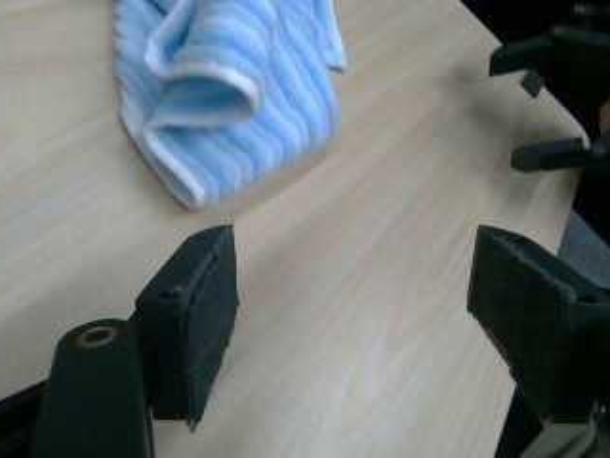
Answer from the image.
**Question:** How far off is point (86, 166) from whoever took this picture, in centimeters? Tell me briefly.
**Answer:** Estimated at 16.4 centimetres.

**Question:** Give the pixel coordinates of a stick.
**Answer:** I can't tell, because I don't see any stick.

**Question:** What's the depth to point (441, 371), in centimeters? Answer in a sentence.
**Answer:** I'd estimate 19.6 centimetres.

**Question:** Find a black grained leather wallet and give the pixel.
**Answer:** The camera can't see the black grained leather wallet from here.

